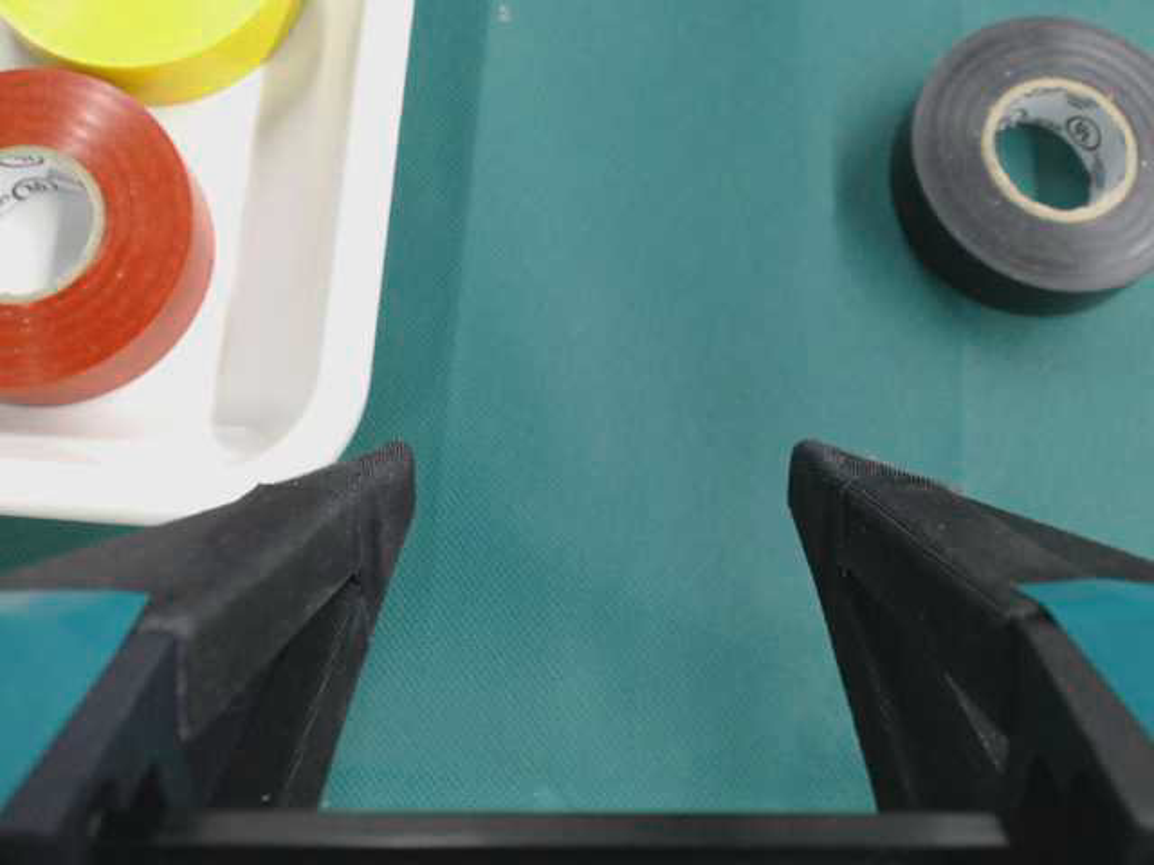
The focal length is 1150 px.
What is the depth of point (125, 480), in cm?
21.9
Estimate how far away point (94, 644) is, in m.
0.090
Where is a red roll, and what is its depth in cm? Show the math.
Pixel: (85, 337)
Endpoints: (107, 83), (107, 390)
Apparent size = 390 - 83 = 307 px
Real size ≈ 6.9 cm
Distance from the camera = focal length * real size / apparent size = 1150 * 6.9 / 307 = 25.8 cm
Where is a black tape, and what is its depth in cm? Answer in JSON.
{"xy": [1028, 262], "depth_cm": 26.1}
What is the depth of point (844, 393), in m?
0.271
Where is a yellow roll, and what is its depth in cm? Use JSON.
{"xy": [166, 53], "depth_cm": 26.2}
